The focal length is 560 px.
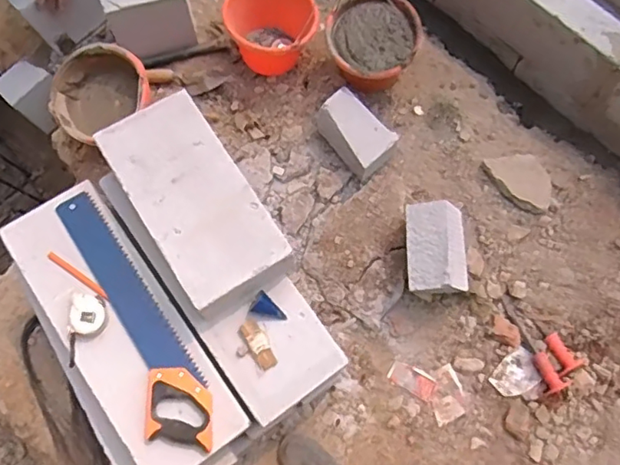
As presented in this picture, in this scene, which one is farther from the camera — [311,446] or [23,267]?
[311,446]

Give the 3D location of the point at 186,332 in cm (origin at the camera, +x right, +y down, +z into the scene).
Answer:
(-23.4, 18.9, 106.2)

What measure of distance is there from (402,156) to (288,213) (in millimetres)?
337

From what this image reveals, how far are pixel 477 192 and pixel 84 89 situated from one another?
1.03 meters

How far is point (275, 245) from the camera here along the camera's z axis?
101.3 cm

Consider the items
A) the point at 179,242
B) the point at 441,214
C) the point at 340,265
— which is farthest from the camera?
the point at 340,265

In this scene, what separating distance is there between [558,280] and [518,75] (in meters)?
0.61

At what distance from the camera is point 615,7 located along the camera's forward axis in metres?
1.56

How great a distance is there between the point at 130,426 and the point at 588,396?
3.279 feet

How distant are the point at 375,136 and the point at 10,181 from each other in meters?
1.85

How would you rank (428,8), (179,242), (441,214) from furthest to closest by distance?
(428,8) > (441,214) > (179,242)

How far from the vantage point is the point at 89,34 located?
1632mm

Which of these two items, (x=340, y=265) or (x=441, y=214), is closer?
(x=441, y=214)

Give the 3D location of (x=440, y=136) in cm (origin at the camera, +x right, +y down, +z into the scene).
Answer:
(34.6, -25.5, 146.3)

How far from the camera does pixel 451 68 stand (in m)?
1.52

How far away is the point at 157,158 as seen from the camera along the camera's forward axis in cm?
105.7

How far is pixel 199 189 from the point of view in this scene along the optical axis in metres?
1.05

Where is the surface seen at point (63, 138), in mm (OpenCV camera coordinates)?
(-688, -262, 1581)

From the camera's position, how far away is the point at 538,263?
54.08 inches

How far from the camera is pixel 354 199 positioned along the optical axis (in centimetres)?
139.9

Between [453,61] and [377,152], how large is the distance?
1.315 ft

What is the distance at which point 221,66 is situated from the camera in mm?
1544

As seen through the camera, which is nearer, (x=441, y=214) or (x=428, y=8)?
(x=441, y=214)
